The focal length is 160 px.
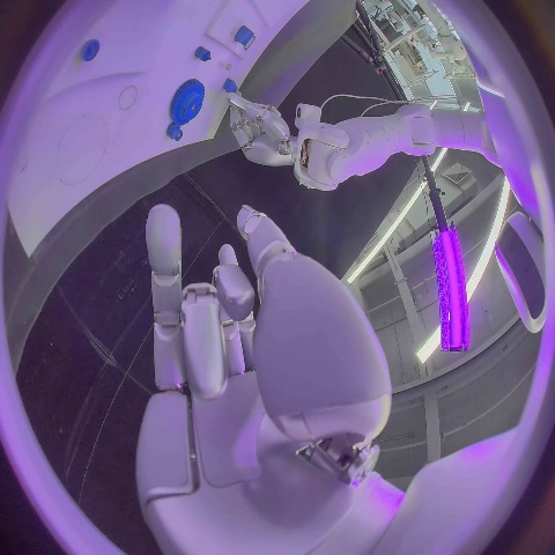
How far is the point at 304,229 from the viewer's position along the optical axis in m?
1.125

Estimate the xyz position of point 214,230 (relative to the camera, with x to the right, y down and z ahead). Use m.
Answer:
(-0.325, -0.209, 0.828)

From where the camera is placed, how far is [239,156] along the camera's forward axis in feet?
2.745

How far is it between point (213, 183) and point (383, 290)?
9.561 ft

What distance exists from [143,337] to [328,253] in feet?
4.257

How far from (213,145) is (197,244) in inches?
19.08

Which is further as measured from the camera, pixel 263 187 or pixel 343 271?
pixel 343 271

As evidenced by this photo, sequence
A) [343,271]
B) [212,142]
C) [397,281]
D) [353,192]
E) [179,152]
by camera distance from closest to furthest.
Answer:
[179,152]
[212,142]
[353,192]
[343,271]
[397,281]

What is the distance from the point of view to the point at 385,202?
1076 mm

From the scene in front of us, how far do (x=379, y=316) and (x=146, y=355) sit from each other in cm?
314.0

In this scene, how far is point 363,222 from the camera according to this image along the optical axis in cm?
113.7

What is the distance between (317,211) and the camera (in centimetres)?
107.0

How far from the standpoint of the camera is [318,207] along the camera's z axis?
105.8 centimetres

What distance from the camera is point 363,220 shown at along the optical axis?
112.6cm

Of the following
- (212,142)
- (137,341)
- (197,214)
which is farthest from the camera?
(197,214)

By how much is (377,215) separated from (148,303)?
5.370 ft

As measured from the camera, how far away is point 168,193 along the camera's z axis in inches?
26.25

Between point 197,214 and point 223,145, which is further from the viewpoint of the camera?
point 197,214

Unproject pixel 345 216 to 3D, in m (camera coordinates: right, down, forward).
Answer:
(0.569, -0.376, 1.104)

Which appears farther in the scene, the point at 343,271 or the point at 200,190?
the point at 343,271

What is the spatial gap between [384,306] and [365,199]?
206.1cm

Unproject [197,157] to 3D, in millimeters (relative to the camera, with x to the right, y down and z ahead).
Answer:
(-189, -240, 321)

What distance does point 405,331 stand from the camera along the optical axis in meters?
1.989
